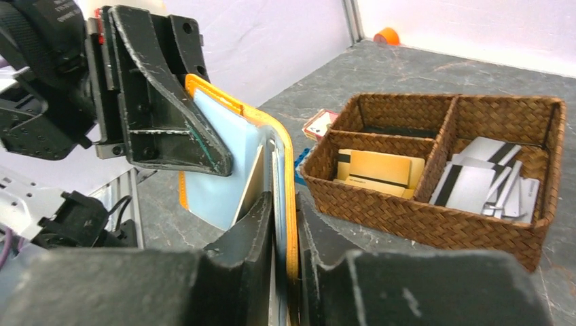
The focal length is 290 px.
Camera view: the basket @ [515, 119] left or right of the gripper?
Right.
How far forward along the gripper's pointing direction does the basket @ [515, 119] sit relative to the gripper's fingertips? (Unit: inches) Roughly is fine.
8 in.
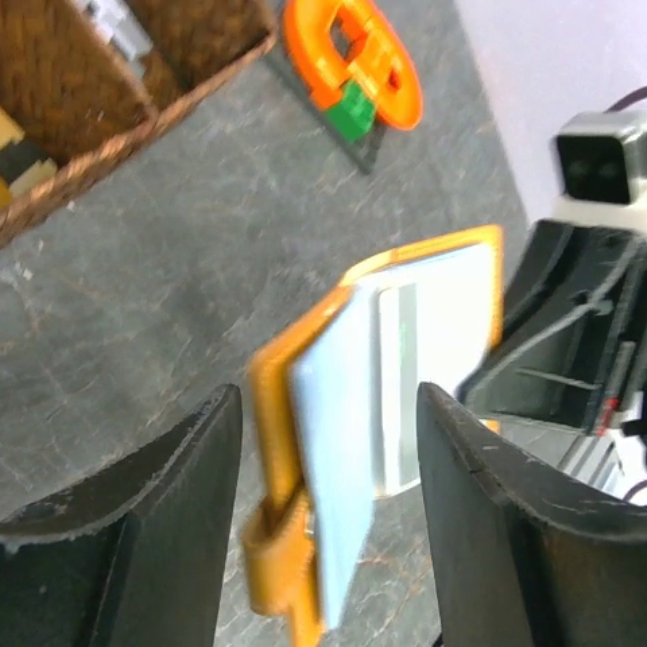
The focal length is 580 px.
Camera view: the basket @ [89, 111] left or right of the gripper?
Left.
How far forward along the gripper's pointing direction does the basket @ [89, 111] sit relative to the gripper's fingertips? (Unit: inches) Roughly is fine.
5 in.
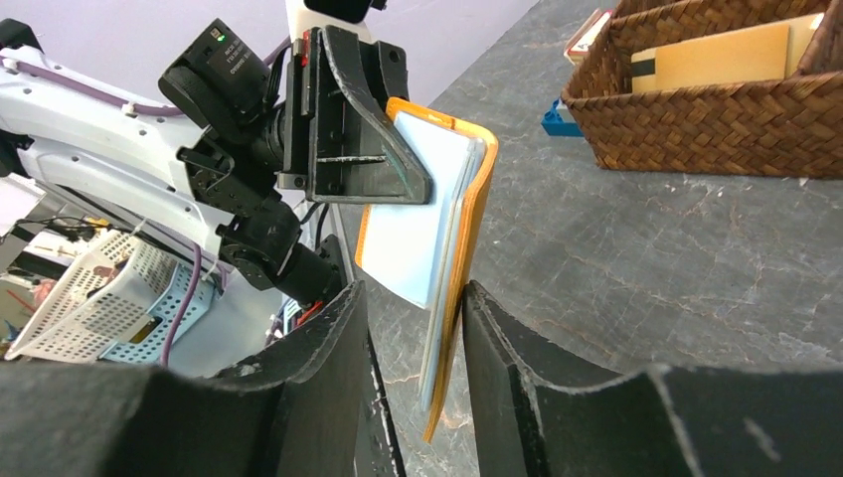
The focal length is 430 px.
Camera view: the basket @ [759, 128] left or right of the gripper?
Right.
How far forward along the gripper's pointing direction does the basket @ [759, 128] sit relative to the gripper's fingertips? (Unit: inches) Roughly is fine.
5 in.
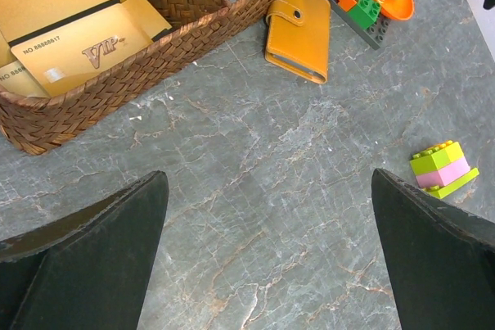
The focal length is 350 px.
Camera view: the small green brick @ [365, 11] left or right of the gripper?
Right.
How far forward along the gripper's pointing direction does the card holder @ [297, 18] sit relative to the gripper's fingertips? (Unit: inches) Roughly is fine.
10 in.
